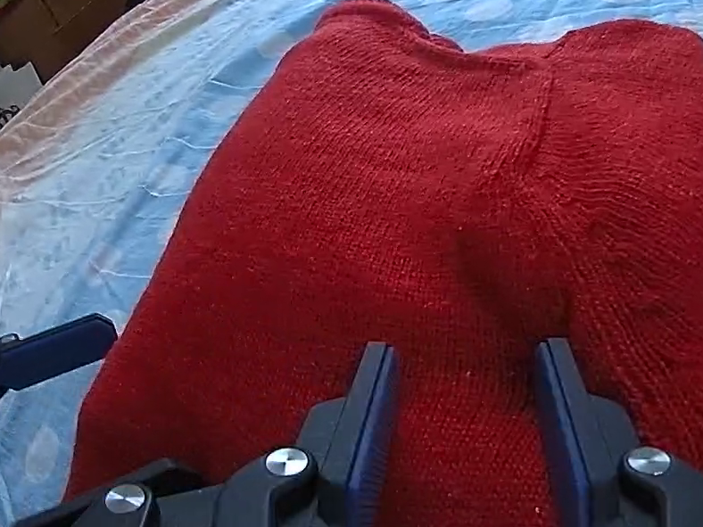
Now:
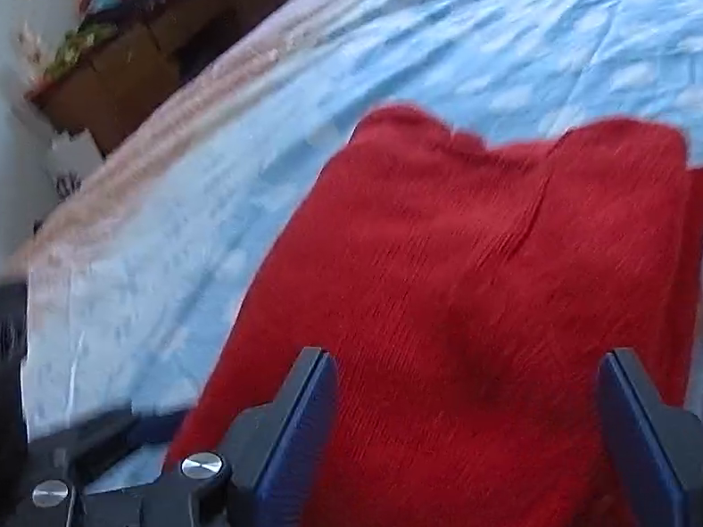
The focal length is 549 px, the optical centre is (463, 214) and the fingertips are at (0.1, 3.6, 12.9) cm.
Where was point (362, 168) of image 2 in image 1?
[328, 62]
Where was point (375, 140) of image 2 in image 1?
[343, 32]
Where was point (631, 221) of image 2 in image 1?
[667, 129]
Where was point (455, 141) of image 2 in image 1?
[434, 41]
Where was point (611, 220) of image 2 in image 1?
[643, 127]
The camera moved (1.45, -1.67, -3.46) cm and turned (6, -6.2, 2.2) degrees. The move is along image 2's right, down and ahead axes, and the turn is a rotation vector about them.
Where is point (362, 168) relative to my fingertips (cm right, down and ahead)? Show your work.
In image 1: (328, 62)
Lens distortion: too large to triangulate
Depth ~ 28.6 cm
Right of the camera = (x - centre x) * depth / focal length = (362 - 463) * 28.6 / 549 = -5.3 cm
Down from the camera = (y - centre y) * depth / focal length = (168 - 214) * 28.6 / 549 = -2.4 cm
Offset = (right, down, depth) - fingertips = (-5.3, -2.4, 28.6) - (0.1, 3.6, 12.9) = (-5.4, -6.0, 15.7) cm
Between the fingers? no
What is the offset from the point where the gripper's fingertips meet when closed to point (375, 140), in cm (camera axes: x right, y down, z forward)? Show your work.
In image 1: (343, 32)
Lens distortion: too large to triangulate
Depth ~ 31.0 cm
Right of the camera ~ -5.1 cm
Down from the camera ~ -4.3 cm
Offset = (right, down, depth) - fingertips = (-5.1, -4.3, 31.0) - (0.1, 3.6, 12.9) = (-5.2, -7.9, 18.1) cm
Between the fingers? no
